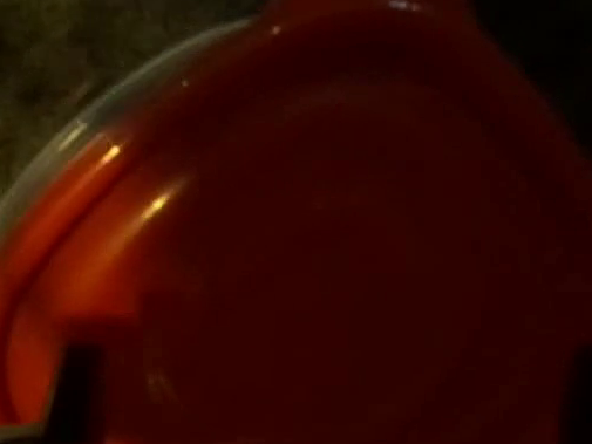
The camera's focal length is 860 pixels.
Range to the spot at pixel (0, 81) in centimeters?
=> 26.1cm
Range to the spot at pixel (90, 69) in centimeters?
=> 26.9cm
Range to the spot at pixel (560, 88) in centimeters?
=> 32.2cm
